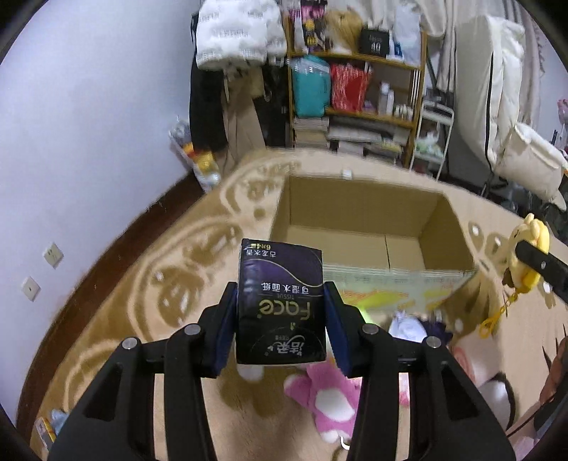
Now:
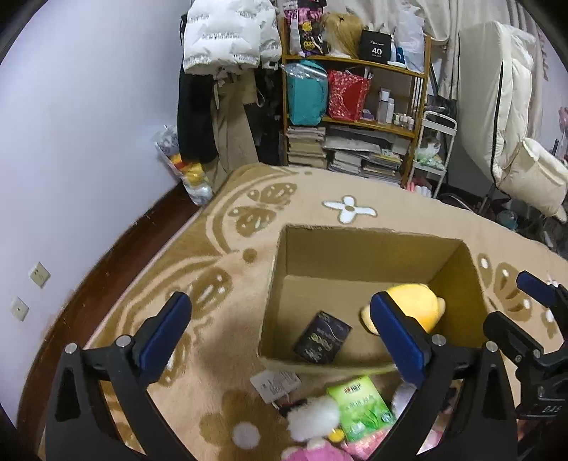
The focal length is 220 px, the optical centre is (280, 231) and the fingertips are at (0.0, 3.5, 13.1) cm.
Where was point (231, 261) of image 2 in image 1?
[243, 218]
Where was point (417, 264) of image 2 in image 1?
[405, 216]
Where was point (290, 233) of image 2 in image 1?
[292, 181]
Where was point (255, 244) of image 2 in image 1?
[264, 205]
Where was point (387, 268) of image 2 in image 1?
[379, 221]
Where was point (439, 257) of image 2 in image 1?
[424, 210]
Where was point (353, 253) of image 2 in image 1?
[347, 202]
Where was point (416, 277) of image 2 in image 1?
[407, 231]
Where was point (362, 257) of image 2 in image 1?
[355, 206]
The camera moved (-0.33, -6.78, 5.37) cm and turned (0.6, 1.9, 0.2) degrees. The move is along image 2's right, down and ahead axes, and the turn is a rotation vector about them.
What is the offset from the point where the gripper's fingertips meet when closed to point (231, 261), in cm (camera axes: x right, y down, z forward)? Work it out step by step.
In image 1: (243, 218)
Lens distortion: small
With the camera's turn undone = (243, 218) rotated by (-0.6, -1.9, -0.2) degrees = (235, 220)
Disparity in y = 220 − 261 = -41 px
Pixels from centre = 220 − 231 = -11 px
Depth = (focal length × move down − pixels from centre × move ahead) / disparity = (220 × (-6.78) − (-11) × 5.37) / (-41) = (-1491.6 − (-59.07)) / (-41) = -1432.53 / (-41) = 34.9 cm
Right of the camera ≈ -8.0 cm
Down from the camera ≈ 4.9 cm
Offset = (right, down, depth) − fingertips = (-8.0, 4.9, 34.9) − (0.0, 3.5, 13.1) = (-8.0, 1.4, 21.8) cm
Would the fingertips close on that exact spot? no
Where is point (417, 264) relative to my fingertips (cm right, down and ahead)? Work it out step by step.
In image 1: (405, 216)
Lens distortion: too large to triangulate
Depth by eye ≈ 26.0 cm
Right of the camera ≈ 18.9 cm
Down from the camera ≈ 4.5 cm
Offset = (right, down, depth) − fingertips = (18.9, 4.5, 26.0) − (0.0, 3.5, 13.1) = (18.9, 1.0, 12.9) cm
Would the fingertips close on that exact spot? no
